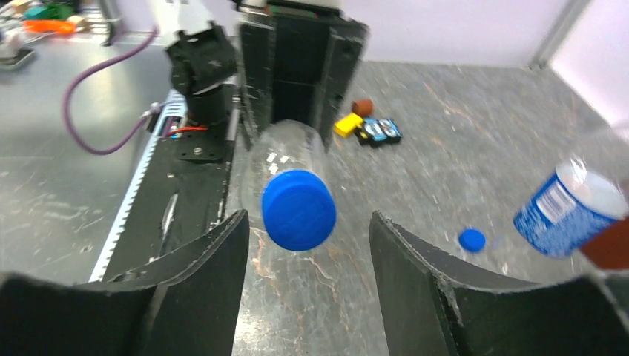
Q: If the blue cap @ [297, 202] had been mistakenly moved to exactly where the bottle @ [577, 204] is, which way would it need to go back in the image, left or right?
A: Left.
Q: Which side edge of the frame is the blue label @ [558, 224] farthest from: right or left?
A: Left.
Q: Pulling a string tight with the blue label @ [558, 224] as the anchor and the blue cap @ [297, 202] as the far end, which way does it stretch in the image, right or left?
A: Left.
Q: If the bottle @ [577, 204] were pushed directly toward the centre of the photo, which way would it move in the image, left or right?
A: Left.
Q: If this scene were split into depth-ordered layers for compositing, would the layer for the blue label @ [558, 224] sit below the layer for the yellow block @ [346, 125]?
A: No.
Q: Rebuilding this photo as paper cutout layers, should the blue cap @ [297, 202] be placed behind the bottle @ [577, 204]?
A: No.
